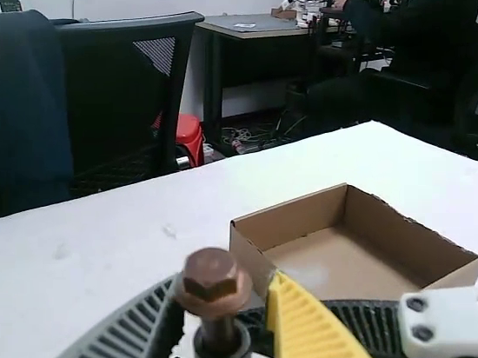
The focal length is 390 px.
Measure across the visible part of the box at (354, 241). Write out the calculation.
Physical size ≈ 18.7 cm
Edges: (230, 241), (450, 241)
Apparent size = 450 - 230 = 220 px
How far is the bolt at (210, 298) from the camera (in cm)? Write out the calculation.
Physical size ≈ 1.9 cm
Edges: (175, 290), (242, 306)
Apparent size = sqrt((242 - 175)^2 + (306 - 290)^2) = 69 px
Depth = focal length * physical size / apparent size = 390 * 1.9 / 69 = 10.7 cm
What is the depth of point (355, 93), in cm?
155.2
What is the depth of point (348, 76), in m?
1.619
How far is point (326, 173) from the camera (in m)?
0.532
